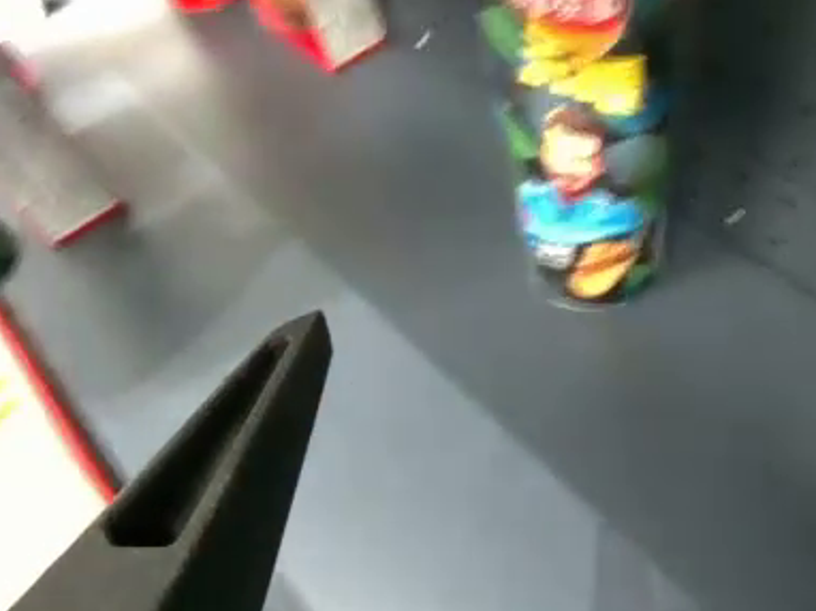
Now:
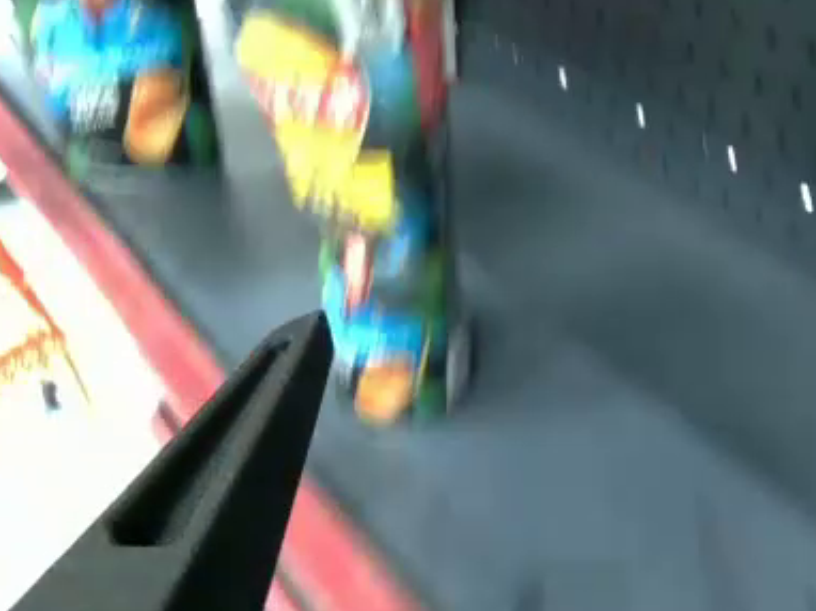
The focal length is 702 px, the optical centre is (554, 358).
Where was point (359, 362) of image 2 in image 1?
hidden
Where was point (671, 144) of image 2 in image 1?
hidden
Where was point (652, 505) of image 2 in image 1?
out of view
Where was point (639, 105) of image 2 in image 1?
hidden
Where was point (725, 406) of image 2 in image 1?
[690, 491]
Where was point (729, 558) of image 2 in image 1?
out of view
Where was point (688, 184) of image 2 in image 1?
hidden
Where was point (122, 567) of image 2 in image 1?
on the gripper
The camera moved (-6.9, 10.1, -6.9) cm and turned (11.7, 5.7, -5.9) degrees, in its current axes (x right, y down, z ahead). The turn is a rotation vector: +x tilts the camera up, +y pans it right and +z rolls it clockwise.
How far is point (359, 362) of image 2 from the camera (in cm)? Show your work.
In image 1: hidden, so can't triangulate
Depth ≈ 29.2 cm
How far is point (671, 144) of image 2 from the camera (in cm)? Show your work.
In image 1: hidden, so can't triangulate
Depth ≈ 46.1 cm
